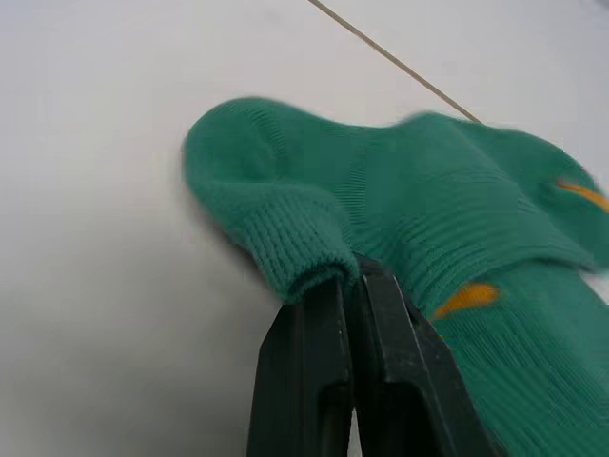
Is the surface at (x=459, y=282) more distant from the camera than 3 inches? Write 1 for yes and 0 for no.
1

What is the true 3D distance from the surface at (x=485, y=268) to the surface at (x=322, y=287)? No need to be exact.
Estimated: 2 inches.

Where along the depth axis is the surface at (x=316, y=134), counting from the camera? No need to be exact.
I'd say 5 inches.

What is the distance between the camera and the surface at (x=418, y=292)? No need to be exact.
It's roughly 4 inches from the lens.

